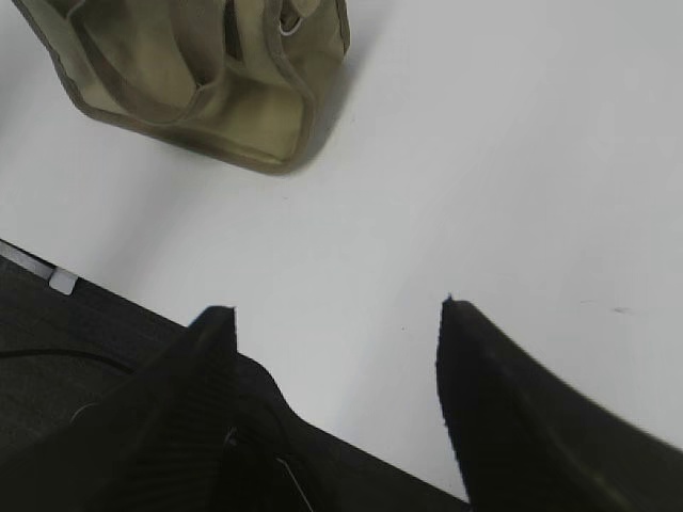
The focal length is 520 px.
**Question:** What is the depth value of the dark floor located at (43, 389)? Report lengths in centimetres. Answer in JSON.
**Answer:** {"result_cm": 107.3}

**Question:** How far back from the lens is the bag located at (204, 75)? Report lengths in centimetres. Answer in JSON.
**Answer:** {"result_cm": 40.1}

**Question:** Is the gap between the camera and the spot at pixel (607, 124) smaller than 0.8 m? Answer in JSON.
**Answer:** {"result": true}

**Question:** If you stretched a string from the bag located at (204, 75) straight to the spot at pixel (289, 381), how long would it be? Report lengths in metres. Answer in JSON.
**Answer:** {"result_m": 0.250}

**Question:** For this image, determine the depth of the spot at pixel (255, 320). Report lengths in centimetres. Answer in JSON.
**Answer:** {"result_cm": 44.1}

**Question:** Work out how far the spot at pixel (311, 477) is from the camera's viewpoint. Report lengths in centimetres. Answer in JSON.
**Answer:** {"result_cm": 97.7}

